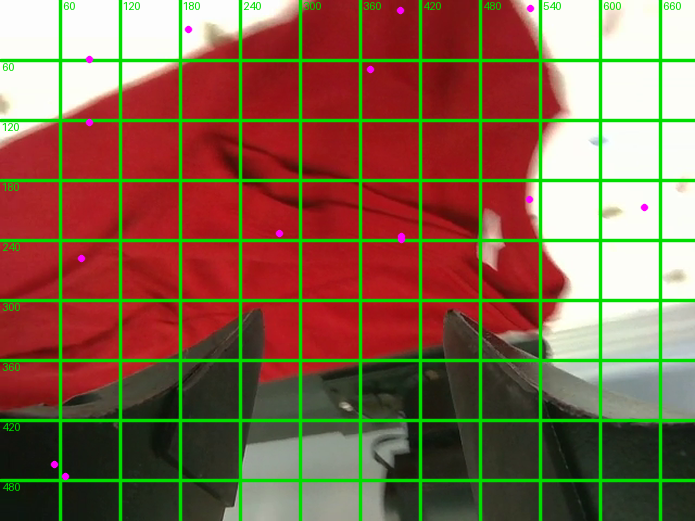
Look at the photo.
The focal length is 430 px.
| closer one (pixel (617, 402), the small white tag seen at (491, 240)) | pixel (617, 402) |
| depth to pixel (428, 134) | 9.3 in |
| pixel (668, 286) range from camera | 12.6 in |
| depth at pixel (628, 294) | 12.8 in |
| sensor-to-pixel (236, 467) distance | 4.5 in |
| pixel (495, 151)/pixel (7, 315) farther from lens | pixel (7, 315) |
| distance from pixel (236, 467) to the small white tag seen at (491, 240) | 8.7 in |
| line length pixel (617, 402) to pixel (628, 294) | 12.1 in |
